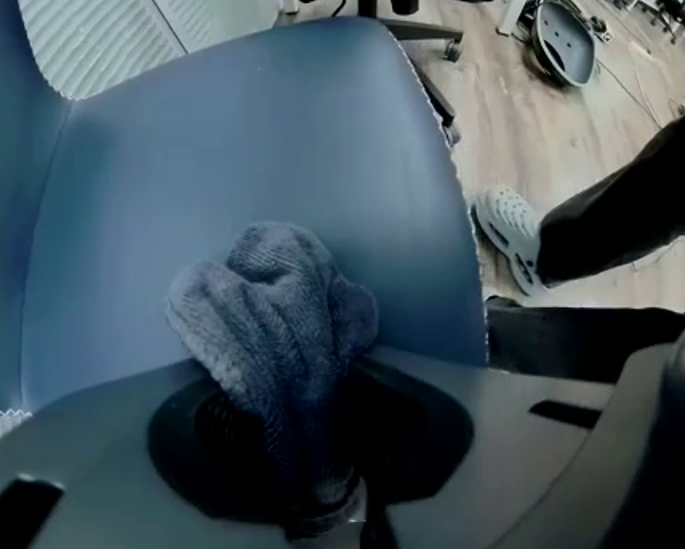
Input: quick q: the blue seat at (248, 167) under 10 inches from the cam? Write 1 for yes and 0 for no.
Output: 1
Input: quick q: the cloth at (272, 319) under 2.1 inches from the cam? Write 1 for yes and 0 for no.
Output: 0
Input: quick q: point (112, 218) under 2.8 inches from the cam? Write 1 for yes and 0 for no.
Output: 0
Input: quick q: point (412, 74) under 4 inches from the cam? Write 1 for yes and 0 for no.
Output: 0
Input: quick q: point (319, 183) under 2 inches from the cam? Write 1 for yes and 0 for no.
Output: 0
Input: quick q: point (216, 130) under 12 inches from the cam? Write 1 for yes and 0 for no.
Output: 1
